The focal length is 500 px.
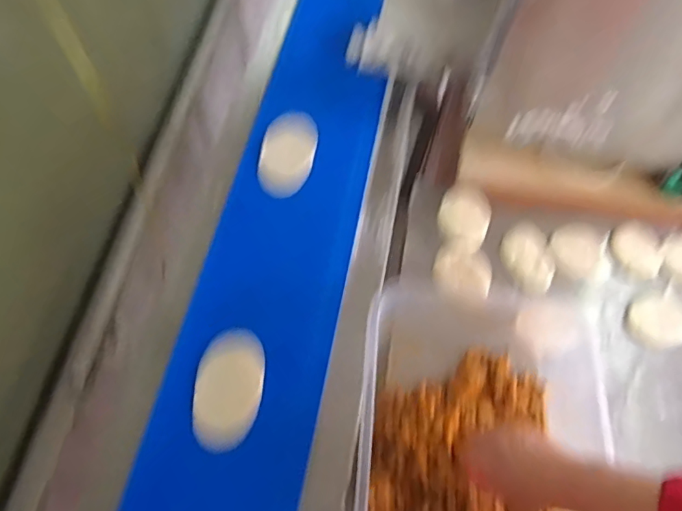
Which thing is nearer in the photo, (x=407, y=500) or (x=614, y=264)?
(x=407, y=500)

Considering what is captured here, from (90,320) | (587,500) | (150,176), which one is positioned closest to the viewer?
(587,500)

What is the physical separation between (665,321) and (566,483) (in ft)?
1.339

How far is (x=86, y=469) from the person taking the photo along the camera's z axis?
3.481 ft

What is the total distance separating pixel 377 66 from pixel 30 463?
1.011 meters

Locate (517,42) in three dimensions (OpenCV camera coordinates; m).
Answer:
(0.305, -0.369, 0.870)

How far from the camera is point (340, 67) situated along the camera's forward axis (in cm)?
85.6

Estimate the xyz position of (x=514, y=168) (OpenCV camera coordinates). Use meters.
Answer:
(0.287, -0.144, 0.829)

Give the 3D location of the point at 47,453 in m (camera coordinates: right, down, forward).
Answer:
(-0.598, 0.403, 1.022)

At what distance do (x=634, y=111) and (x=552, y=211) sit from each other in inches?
7.42

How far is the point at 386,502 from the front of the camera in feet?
1.900

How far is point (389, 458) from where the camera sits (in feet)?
1.994

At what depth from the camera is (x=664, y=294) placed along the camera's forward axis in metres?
0.782

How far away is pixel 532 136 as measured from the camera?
0.764 m

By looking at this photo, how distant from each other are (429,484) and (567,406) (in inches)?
9.05

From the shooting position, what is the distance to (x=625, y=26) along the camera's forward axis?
73.2cm

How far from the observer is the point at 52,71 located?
5.175ft

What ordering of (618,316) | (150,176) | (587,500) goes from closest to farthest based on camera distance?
(587,500), (618,316), (150,176)

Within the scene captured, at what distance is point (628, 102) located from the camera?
773mm

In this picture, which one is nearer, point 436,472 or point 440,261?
point 436,472

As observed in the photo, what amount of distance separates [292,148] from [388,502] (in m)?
0.521

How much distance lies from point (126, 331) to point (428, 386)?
80.0 centimetres

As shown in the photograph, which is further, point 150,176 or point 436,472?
point 150,176
